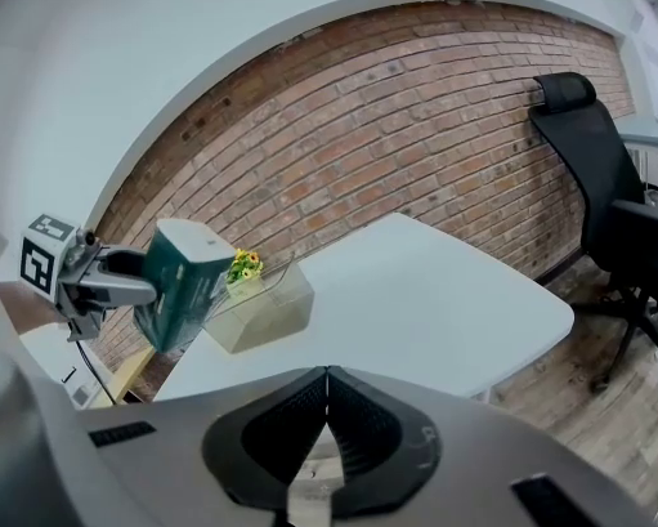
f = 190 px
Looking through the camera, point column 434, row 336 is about 0.187 metres away.
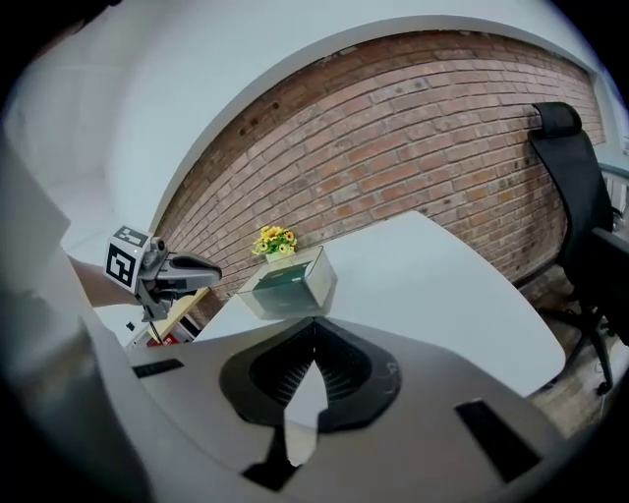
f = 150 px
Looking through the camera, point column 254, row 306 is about 0.318 metres away.
